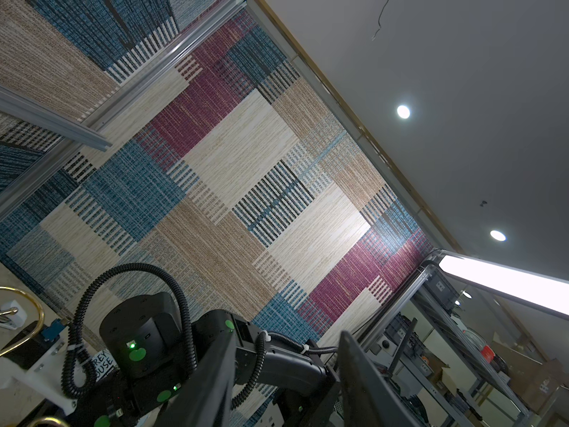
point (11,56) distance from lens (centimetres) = 40.4
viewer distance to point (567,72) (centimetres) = 112.0
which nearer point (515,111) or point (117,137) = point (117,137)
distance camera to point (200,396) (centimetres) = 6.2
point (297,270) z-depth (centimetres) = 77.9
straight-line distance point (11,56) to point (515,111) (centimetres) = 213.4
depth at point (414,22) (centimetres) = 147.6
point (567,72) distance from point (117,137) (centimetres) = 192.8
